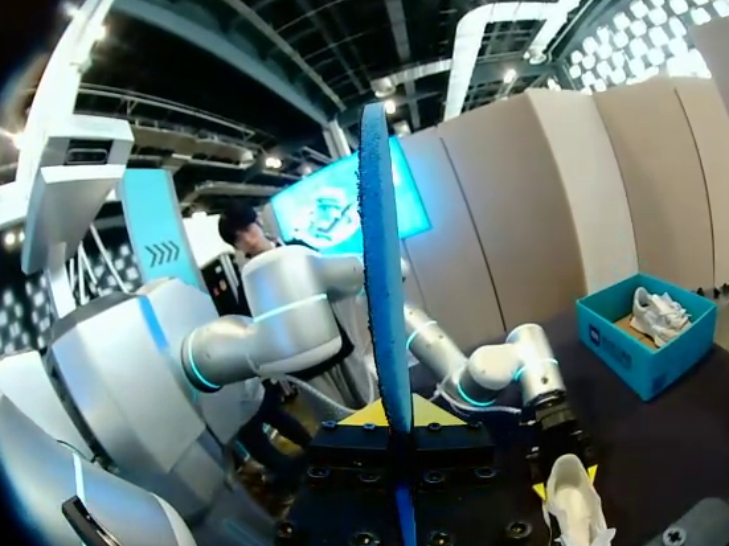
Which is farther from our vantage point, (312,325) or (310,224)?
(310,224)

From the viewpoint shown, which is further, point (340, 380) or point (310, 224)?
point (310, 224)

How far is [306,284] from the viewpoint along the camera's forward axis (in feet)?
1.342

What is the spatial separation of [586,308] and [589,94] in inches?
77.19

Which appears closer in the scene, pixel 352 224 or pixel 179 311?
pixel 179 311

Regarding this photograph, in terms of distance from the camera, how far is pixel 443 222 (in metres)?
1.954

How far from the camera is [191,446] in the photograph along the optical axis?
0.980 feet

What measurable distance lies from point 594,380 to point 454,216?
1578 millimetres

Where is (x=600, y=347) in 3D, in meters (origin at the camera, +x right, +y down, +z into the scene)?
(0.630, 0.192, 0.533)

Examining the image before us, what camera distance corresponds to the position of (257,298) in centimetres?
40.0

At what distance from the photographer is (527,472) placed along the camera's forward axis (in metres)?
0.370

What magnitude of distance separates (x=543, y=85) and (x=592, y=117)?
4.791m

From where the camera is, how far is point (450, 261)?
2.008 metres

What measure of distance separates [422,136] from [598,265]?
1558 mm

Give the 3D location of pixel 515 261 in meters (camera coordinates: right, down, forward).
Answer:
(1.057, -0.099, 1.762)

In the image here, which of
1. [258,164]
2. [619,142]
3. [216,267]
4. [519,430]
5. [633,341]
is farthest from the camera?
[258,164]

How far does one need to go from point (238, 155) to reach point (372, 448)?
566.1 cm

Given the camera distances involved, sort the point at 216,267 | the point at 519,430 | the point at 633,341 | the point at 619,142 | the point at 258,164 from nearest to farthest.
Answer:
the point at 633,341 → the point at 519,430 → the point at 619,142 → the point at 216,267 → the point at 258,164

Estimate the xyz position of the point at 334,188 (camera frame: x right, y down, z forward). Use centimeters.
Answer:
(-21.2, -56.5, 180.2)

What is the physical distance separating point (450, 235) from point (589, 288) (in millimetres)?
1084

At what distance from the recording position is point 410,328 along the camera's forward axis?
623mm

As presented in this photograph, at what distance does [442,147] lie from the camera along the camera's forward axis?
1.799 m

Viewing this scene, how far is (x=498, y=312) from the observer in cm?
196.2
